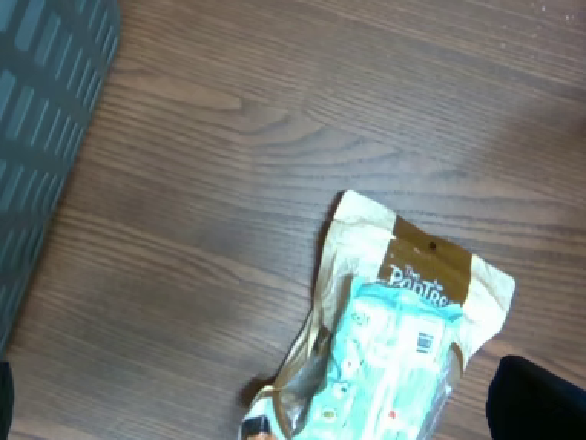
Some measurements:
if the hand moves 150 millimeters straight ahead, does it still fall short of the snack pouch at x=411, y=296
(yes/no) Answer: yes
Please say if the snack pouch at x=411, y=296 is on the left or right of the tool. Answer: right
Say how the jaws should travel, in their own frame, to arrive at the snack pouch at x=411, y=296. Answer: 119 millimeters to the right / 139 millimeters down / 213 millimeters forward
